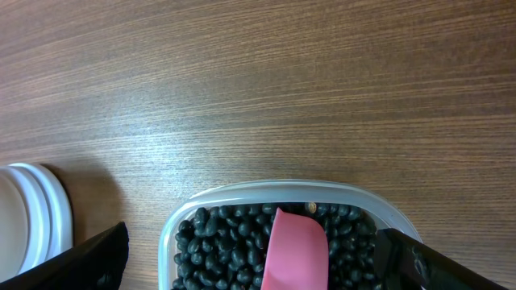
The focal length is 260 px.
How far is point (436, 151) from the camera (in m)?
0.193
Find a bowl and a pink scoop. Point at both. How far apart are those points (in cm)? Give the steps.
Bowl: pixel (291, 190), depth: about 15.4 cm
Pink scoop: pixel (296, 262), depth: about 14.1 cm
Difference in the image plane: about 3.7 cm
Depth difference = 15.4 - 14.1 = 1.3 cm
Distance = sqrt(difference in the image plane^2 + depth difference^2) = sqrt(3.7^2 + 1.3^2) = 3.9 cm
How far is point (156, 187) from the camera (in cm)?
27.1
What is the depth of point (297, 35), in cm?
23.4
